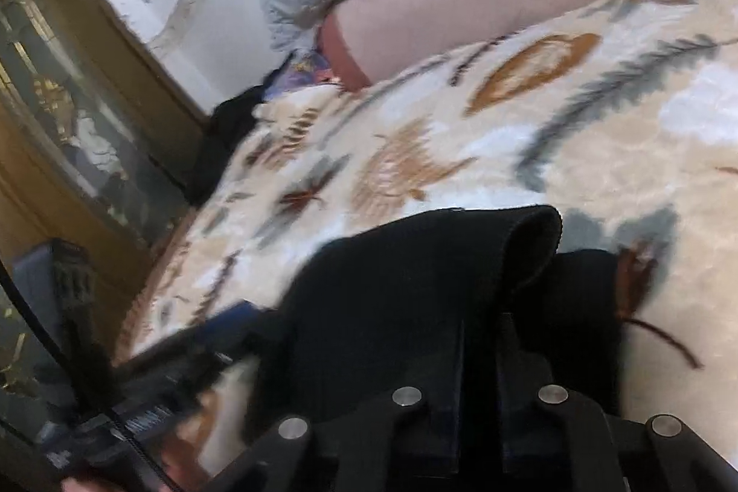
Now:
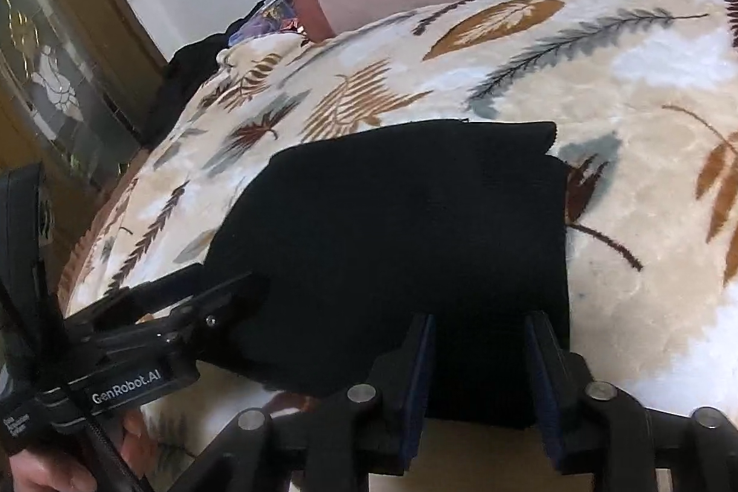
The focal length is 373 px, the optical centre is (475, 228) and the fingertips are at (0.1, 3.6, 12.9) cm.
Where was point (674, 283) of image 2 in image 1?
[731, 382]
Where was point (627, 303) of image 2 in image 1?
[684, 405]
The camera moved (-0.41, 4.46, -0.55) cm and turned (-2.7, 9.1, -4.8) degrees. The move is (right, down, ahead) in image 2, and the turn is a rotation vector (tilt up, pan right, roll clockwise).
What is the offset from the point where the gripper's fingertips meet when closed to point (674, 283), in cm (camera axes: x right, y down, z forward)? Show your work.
Match in image 1: (731, 382)
Lens distortion: too large to triangulate
Estimated depth ≈ 14.9 cm
Right of the camera ≈ 8.9 cm
Down from the camera ≈ 2.5 cm
From the fingertips = (right, down, depth) − fingertips = (8.9, 2.5, 14.9) − (0.1, 3.6, 12.9) = (8.8, -1.1, 2.0) cm
Is that point where the fingertips would close? no
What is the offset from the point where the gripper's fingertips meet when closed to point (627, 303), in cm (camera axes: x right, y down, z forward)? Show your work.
Match in image 1: (684, 405)
Lens distortion: too large to triangulate
Estimated depth ≈ 15.2 cm
Right of the camera ≈ 6.7 cm
Down from the camera ≈ 3.3 cm
From the fingertips = (right, down, depth) − fingertips = (6.7, 3.3, 15.2) − (0.1, 3.6, 12.9) = (6.6, -0.3, 2.3) cm
Is that point where the fingertips would close? no
